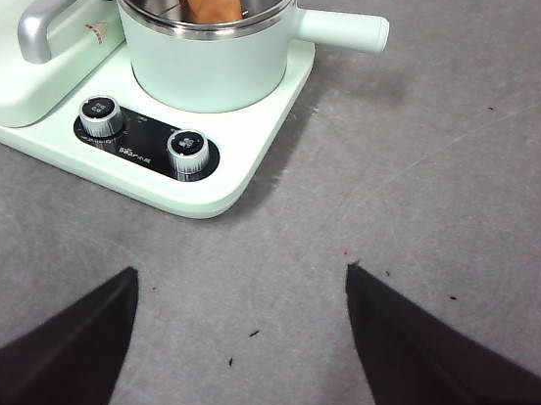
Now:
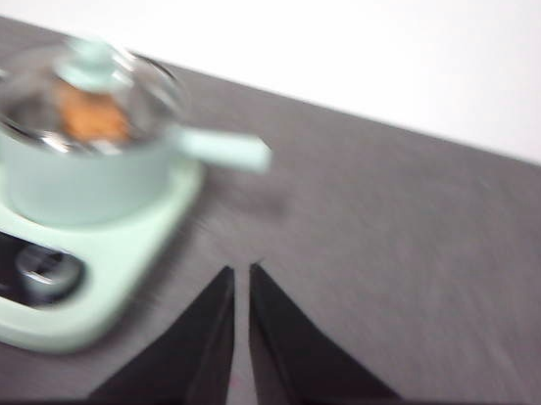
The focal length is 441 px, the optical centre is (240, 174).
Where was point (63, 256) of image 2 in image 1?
[197, 137]
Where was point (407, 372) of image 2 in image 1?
[519, 256]
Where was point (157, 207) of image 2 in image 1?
[275, 92]
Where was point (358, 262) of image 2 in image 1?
[478, 149]
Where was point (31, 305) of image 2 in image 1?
[174, 178]
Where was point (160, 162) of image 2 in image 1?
[279, 48]
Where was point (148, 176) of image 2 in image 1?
[268, 62]
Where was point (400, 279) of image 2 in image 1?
[524, 167]
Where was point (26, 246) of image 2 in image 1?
[164, 127]
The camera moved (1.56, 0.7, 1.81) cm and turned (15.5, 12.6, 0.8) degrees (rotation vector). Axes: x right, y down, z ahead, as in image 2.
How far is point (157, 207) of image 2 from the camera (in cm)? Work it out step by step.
In image 1: (275, 92)
Lens distortion: small
Without the rotation = (275, 92) rotated by (-15.5, -12.6, -0.8) degrees = (177, 213)
Shift in x = 177 − 157 = 20 px
Pixels from centre = 177 − 240 = -63 px
Depth = (focal length × move right − pixels from centre × move ahead) ÷ shift = (441 × 1.56 − (-63) × 1.81) ÷ 20 = (687.96 − (-114.03)) ÷ 20 = 801.99 ÷ 20 = 40.1 cm
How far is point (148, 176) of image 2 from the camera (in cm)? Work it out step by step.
In image 1: (268, 62)
Lens distortion: small
Without the rotation = (268, 62) rotated by (-15.5, -12.6, -0.8) degrees = (170, 184)
Shift in x = 170 − 148 = 22 px
Pixels from centre = 170 − 240 = -70 px
Depth = (focal length × move right − pixels from centre × move ahead) ÷ shift = (441 × 1.56 − (-70) × 1.81) ÷ 22 = (687.96 − (-126.7)) ÷ 22 = 814.66 ÷ 22 = 37.0 cm
